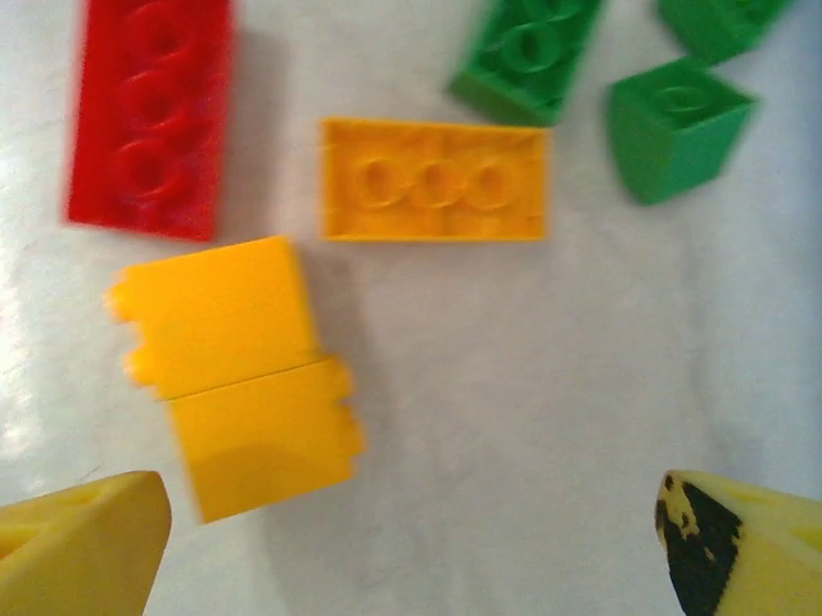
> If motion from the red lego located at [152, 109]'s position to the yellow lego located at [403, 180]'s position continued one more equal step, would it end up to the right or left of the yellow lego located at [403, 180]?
right
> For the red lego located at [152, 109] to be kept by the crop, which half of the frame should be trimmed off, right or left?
right
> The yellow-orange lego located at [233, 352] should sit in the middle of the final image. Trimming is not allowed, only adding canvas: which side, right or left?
left
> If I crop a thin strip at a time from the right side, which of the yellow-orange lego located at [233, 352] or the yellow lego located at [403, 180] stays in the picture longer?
the yellow-orange lego
